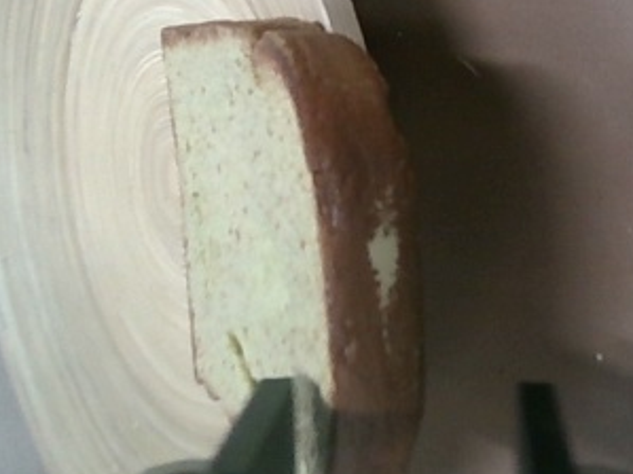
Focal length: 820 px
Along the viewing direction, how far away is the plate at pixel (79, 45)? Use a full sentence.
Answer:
The plate at pixel (79, 45) is at a depth of 353mm.
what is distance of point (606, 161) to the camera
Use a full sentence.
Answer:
From the viewpoint of this photo, point (606, 161) is 178mm away.
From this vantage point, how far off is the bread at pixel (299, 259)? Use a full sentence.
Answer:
The camera is separated from the bread at pixel (299, 259) by 165mm.
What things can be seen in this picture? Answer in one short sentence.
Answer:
A piece of bread, a pale round plate, a brown surface and dark gripper fingers.
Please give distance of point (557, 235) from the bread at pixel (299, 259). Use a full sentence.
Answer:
The bread at pixel (299, 259) lies at a distance from point (557, 235) of about 68mm.
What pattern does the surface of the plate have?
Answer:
Curved rings, like wood grain
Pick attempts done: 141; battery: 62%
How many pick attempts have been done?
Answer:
141 pick attempts
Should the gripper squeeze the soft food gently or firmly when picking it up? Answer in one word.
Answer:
Gently
